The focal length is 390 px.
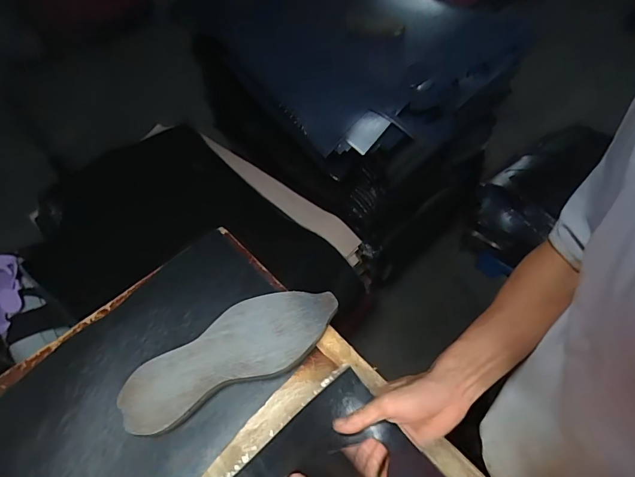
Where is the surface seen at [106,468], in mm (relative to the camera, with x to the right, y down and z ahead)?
(-267, 290, 488)

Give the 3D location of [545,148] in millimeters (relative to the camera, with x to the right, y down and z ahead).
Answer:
(907, -359, 1537)

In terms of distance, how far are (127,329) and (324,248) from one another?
58.3 cm

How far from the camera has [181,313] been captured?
615 mm

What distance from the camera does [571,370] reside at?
0.385 meters

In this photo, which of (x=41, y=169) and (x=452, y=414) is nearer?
(x=452, y=414)

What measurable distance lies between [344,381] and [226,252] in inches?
13.09

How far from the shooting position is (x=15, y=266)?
1.240 meters

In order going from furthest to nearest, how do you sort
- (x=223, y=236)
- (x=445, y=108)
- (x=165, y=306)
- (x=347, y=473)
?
(x=445, y=108), (x=223, y=236), (x=165, y=306), (x=347, y=473)

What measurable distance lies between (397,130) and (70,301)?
1.431m

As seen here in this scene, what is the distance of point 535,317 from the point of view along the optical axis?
1.402 feet

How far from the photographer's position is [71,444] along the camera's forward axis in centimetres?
50.6

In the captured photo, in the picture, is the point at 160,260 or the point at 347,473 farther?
the point at 160,260

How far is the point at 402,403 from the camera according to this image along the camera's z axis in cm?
39.5

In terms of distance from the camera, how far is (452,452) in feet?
1.492

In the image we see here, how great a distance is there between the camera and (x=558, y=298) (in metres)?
0.425

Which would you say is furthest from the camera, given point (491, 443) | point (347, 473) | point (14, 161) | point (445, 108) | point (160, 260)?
point (160, 260)

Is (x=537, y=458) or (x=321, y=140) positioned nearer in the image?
(x=537, y=458)

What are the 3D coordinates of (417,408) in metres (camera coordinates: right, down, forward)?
(0.101, 0.173, 0.393)

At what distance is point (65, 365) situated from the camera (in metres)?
0.567

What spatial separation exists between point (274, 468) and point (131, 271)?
4.708 ft

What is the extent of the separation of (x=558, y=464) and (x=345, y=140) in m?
0.650

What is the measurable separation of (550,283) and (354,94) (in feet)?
2.791
